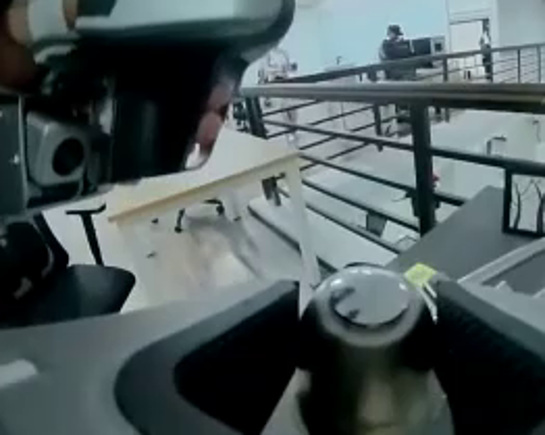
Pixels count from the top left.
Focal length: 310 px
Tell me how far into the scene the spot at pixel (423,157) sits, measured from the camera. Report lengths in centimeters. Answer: 96.8 cm
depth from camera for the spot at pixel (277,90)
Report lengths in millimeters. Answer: 1683 mm
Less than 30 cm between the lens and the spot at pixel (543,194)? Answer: no
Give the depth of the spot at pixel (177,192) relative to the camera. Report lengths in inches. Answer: 45.9 in
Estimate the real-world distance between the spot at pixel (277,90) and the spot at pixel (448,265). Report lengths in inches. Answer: 57.1 in
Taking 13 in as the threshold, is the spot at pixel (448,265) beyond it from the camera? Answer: yes
